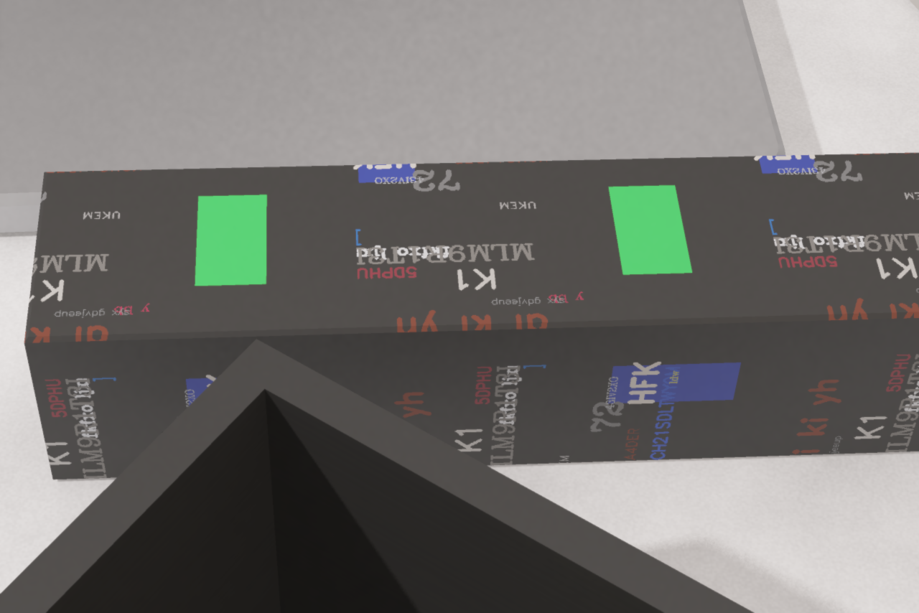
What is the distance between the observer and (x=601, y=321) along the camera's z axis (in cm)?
35.4

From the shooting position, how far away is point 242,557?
0.320m

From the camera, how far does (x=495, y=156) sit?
428 millimetres

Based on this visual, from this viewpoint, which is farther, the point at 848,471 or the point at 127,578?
the point at 848,471

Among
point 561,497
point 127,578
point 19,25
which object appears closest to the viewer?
point 127,578

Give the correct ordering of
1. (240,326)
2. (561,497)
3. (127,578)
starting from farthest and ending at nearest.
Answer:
1. (561,497)
2. (240,326)
3. (127,578)

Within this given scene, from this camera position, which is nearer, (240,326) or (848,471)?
(240,326)

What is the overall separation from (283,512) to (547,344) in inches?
2.53

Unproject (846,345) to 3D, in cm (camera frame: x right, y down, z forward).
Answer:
(7.3, 0.7, 36.3)

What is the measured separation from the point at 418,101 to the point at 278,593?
14.1 cm

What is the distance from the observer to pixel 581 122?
436mm

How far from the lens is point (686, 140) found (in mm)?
433

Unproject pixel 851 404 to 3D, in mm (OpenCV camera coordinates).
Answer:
(77, 19, 376)

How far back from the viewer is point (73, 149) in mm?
425

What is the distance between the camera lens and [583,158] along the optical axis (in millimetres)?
428

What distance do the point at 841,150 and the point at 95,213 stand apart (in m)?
0.181

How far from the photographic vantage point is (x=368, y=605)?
0.324 metres

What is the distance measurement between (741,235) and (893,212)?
3.2 centimetres

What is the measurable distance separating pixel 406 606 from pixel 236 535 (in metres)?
0.031

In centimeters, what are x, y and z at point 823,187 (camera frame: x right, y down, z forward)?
(7.2, -2.4, 38.0)

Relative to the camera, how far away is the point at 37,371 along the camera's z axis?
0.353 m

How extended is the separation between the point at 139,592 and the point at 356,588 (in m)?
0.044

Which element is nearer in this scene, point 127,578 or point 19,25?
point 127,578
